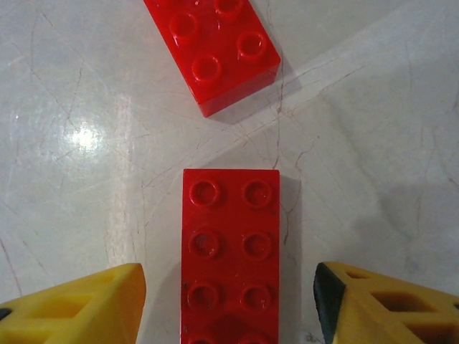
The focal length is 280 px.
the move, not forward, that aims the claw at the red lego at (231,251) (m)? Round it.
0.00 meters to the right and 0.01 meters up
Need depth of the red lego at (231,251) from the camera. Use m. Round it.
Around 0.09 meters
